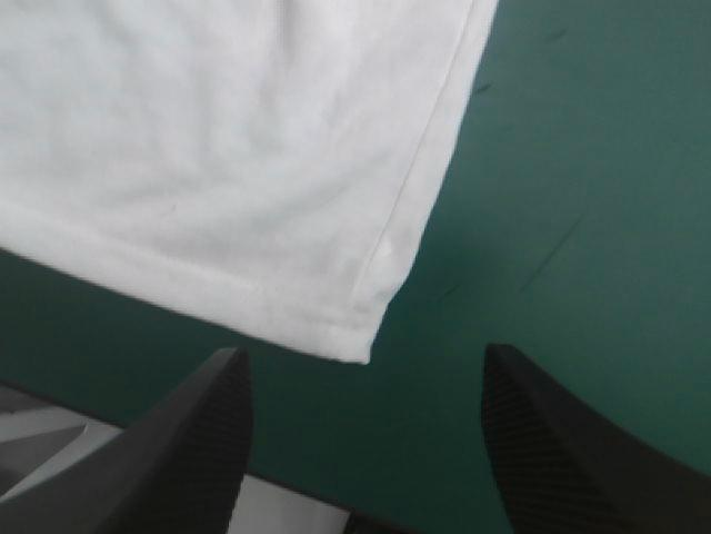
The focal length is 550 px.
### Camera-to-pixel [686, 362] range?
(A) 5 inches (B) 13 inches (C) 3 inches (D) 8 inches
D

### Where along the depth axis is pixel [92, 466], counting from the camera?
(A) 12 inches (B) 8 inches (C) 5 inches (D) 3 inches
D

### Pixel [481, 437] and pixel [686, 362]: distance?
(A) 2 inches (B) 3 inches
B

### Pixel [191, 171] — depth?
(A) 5 inches (B) 14 inches (C) 8 inches
C

